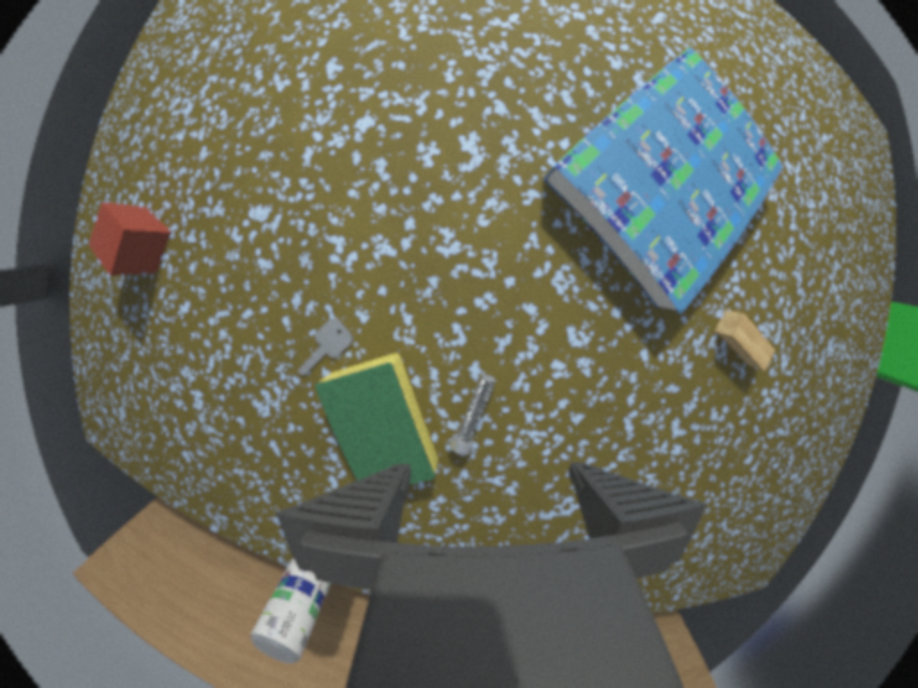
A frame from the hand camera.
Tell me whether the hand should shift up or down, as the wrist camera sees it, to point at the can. down
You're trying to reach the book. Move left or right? right
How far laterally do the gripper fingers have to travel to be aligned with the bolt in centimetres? 1.2 centimetres to the left
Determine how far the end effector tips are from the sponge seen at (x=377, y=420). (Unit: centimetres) 13.8 centimetres
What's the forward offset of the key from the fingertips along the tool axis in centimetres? 13.9 centimetres
